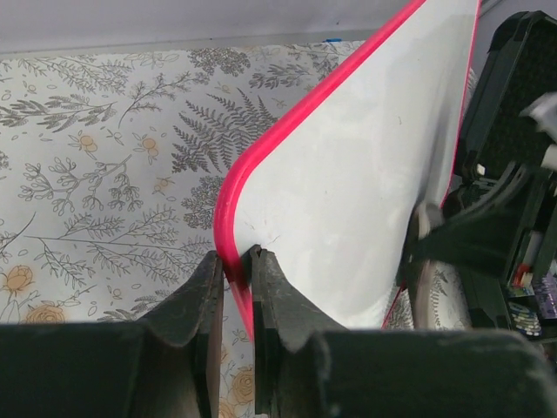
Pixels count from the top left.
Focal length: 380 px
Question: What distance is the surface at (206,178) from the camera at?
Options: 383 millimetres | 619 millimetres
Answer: 383 millimetres

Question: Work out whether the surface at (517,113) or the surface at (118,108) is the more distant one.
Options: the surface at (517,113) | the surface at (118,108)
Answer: the surface at (517,113)

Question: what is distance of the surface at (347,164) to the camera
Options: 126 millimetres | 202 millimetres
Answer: 202 millimetres

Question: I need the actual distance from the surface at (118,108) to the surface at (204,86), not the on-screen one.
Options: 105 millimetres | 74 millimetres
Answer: 105 millimetres

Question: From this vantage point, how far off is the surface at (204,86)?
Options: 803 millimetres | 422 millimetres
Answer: 422 millimetres

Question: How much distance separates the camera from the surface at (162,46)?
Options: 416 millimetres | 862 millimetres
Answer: 416 millimetres

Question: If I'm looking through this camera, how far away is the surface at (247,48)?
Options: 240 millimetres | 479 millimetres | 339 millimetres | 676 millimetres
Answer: 479 millimetres

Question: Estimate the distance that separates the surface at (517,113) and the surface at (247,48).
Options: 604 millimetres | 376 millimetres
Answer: 376 millimetres

